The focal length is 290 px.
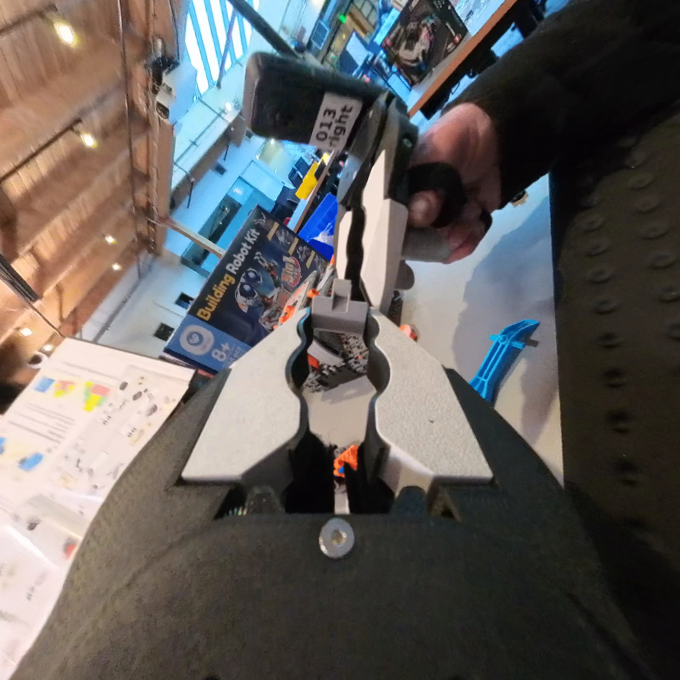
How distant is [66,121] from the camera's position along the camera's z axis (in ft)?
9.983

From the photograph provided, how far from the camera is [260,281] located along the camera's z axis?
0.506 m

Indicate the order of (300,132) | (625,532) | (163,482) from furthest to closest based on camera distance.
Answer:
(300,132), (625,532), (163,482)

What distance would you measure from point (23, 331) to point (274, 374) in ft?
22.560

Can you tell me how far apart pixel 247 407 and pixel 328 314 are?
0.196 feet

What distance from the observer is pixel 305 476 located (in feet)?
0.710

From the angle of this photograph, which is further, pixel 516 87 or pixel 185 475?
pixel 516 87

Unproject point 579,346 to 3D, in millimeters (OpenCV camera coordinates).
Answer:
(136, 4, 162)

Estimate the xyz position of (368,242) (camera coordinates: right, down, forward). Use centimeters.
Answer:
(1.6, -5.5, 16.2)

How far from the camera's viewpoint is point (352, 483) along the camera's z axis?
0.272 metres

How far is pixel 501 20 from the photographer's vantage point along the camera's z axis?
1092 mm

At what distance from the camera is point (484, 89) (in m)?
0.201

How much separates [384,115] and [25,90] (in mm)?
4733

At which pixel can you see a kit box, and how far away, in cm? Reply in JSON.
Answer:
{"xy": [250, 305], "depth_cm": 48.6}

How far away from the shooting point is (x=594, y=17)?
0.184 m

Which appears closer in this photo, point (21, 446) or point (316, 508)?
point (316, 508)

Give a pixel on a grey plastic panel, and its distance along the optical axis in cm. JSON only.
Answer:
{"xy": [338, 311], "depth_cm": 12.7}

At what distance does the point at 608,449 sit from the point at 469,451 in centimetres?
11.4

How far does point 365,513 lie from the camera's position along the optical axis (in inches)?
9.37

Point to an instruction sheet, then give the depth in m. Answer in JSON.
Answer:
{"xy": [73, 423], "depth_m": 0.410}
